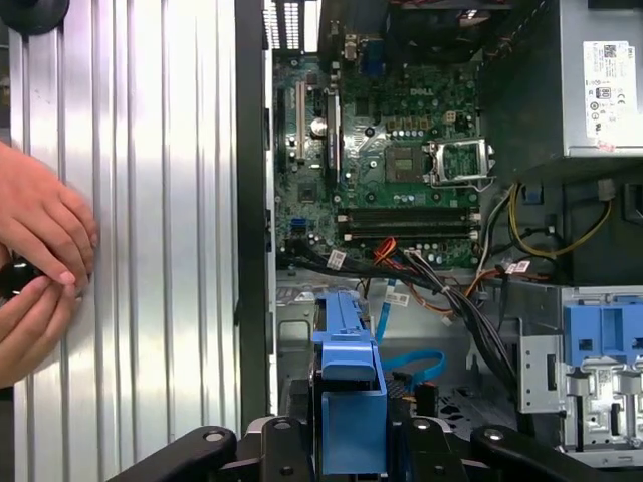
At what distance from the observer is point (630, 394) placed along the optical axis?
31.0cm

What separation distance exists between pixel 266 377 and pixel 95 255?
0.286 meters

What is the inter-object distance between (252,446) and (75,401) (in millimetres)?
451

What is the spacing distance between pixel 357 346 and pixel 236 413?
378mm

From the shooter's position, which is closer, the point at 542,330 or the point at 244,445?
the point at 244,445

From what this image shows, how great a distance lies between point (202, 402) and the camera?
46.0 cm

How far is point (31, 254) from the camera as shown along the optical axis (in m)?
0.388

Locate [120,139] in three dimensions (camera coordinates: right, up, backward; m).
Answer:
(-0.231, 0.124, -0.459)

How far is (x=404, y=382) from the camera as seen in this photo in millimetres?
275

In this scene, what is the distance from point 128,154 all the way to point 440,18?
362 millimetres

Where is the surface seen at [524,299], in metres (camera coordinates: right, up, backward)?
(0.188, -0.050, -0.362)

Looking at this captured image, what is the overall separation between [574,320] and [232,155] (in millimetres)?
377

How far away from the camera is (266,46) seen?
0.296 meters

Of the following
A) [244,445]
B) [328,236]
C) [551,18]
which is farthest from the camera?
[328,236]

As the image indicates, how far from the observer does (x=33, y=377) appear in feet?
1.490

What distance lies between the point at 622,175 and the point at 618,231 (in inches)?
2.15

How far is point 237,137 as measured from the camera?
0.953ft

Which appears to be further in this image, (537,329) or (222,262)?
(222,262)

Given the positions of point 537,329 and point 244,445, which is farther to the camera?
point 537,329

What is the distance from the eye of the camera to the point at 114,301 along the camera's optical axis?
0.458 metres

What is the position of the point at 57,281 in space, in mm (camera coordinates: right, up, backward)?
(-266, -37, -402)

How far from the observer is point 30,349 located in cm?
40.3

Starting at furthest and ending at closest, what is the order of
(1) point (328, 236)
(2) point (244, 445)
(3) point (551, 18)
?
(1) point (328, 236), (3) point (551, 18), (2) point (244, 445)
